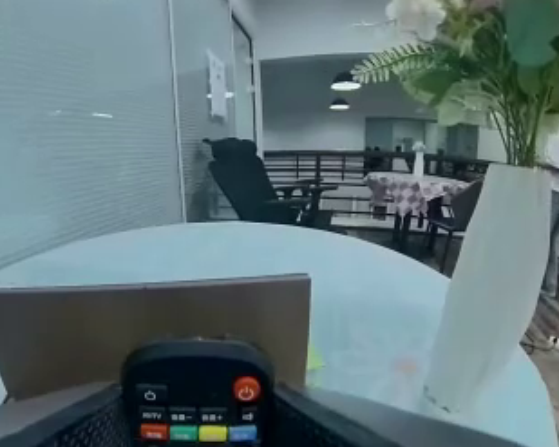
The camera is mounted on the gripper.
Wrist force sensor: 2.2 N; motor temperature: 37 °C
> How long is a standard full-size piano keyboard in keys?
A standard full-size piano keyboard has 88 keys.
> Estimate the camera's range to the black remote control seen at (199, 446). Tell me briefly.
Estimated at 7 cm.
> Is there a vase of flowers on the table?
Yes, a white vase with flowers and green leaves stands on the table.
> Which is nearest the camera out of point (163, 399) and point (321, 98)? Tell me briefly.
Point (163, 399) is closest.
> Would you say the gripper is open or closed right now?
The gripper looks open, with its two jaws spread to either side of the remote.
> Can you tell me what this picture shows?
A black remote with colored buttons sits between dark gripper jaws at a pale round table with a brown box and a white vase of flowers, while an office chair and a table with a checkered cloth stand in the background.
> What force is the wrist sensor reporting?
The wrist sensor is reporting 2.2 N.
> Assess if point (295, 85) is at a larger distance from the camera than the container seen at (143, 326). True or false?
true
